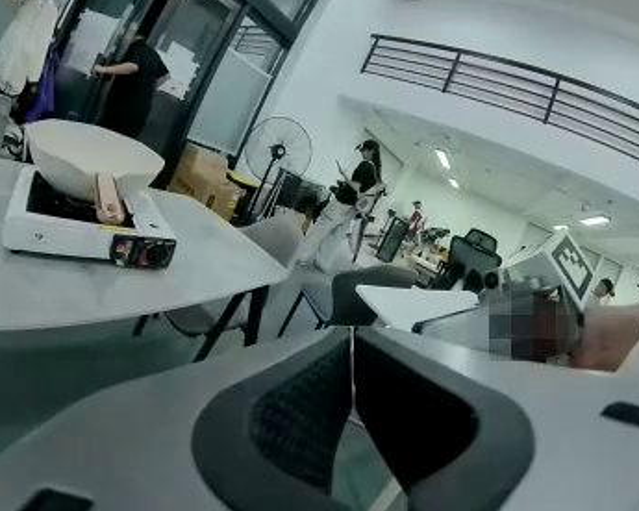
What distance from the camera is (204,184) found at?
2749 millimetres

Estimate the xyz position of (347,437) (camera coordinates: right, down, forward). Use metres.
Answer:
(0.118, 0.906, 1.308)

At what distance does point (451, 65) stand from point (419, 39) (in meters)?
0.802

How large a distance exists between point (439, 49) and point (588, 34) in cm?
233.9

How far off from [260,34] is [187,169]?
2057mm

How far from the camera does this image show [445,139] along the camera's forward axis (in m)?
4.093

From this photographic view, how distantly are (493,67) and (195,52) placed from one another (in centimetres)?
399.4

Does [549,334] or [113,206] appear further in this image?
[113,206]

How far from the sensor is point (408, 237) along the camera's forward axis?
585.6 cm

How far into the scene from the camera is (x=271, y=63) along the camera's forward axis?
132.17 inches

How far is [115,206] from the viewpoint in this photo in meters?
0.305

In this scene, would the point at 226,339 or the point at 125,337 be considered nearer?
the point at 125,337

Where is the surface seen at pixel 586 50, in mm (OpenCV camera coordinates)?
(3731, -2686, 2186)

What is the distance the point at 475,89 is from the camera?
10.262ft

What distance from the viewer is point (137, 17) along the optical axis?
6.070ft

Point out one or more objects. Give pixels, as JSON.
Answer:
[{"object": "stove", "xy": [65, 230]}, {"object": "pan", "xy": [89, 154]}]

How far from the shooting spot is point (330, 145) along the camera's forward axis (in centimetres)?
465.6

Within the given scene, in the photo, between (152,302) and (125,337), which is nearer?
(152,302)
